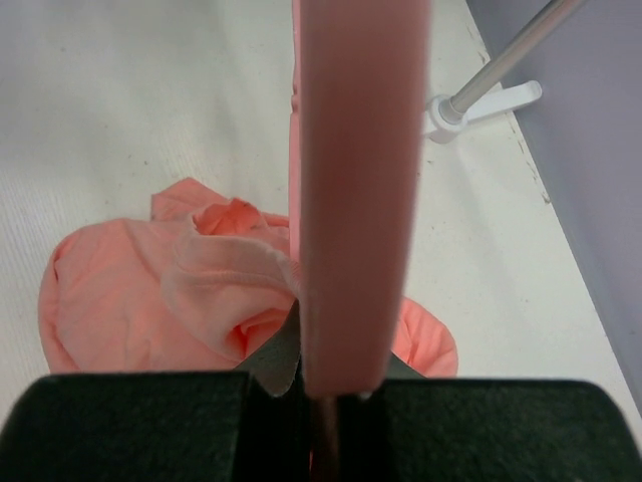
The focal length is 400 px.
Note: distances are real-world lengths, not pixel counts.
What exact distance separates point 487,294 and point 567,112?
291 millimetres

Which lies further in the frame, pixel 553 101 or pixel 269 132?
pixel 553 101

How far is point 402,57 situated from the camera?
4.4 cm

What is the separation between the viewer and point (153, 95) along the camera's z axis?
399mm

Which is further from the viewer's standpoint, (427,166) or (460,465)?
(427,166)

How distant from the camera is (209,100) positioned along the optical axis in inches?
16.49

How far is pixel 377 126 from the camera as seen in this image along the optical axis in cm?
4.7

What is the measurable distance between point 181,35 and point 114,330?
318 millimetres

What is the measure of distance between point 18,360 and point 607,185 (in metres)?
0.69

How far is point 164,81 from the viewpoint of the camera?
1.331 ft

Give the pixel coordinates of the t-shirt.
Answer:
(191,291)

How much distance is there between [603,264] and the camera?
56.5cm

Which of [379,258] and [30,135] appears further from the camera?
[30,135]

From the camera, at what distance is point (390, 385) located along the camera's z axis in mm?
35

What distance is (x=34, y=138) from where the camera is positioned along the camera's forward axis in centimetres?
35.3

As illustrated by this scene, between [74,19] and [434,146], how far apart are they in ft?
1.39

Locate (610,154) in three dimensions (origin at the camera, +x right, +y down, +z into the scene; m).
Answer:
(0.374, -0.124, 0.518)

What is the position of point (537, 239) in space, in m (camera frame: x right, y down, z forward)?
(0.290, -0.011, 0.546)

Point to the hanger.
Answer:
[356, 181]
